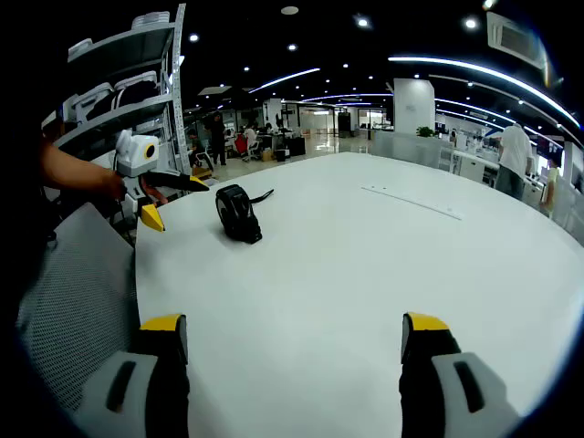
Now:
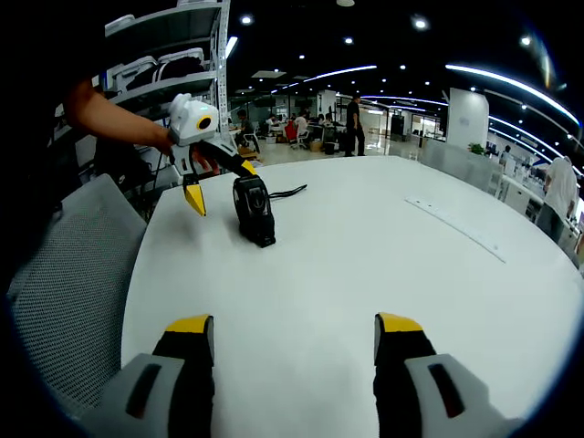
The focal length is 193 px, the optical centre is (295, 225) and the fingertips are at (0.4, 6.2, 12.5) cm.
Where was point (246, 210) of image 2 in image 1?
[234, 214]
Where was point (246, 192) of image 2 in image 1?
[232, 199]
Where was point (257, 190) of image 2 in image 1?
[241, 195]
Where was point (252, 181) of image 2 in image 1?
[234, 189]
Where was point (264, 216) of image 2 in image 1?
[248, 218]
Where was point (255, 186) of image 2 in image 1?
[238, 193]
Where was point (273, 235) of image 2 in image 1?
[260, 232]
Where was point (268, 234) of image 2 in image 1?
[256, 231]
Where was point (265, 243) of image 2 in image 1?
[255, 239]
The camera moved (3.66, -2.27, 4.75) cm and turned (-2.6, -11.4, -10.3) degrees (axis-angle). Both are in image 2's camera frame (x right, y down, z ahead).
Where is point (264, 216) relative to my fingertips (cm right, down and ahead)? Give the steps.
Same point in image 1: (248, 218)
Lens distortion: small
Without the rotation = (248, 218) rotated by (2.6, 11.4, 10.3) degrees = (290, 205)
Shift in x = 290 - 264 = 26 px
Pixels from centre = 290 - 295 = -5 px
Depth = (focal length * move right - pixels from centre * move ahead) / shift = (193 * 3.66 - (-5) * 4.75) / 26 = (706.38 - (-23.75)) / 26 = 730.13 / 26 = 28.1 cm
Right of the camera = (x - centre x) * depth / focal length = (264 - 295) * 28.1 / 193 = -4.5 cm
Down from the camera = (y - centre y) * depth / focal length = (216 - 225) * 28.1 / 193 = -1.3 cm
From the fingertips = (right, down, depth) - fingertips = (-4.5, -1.3, 28.1) - (0.4, 6.2, 12.5) = (-4.9, -7.5, 15.6) cm
Between the fingers? no
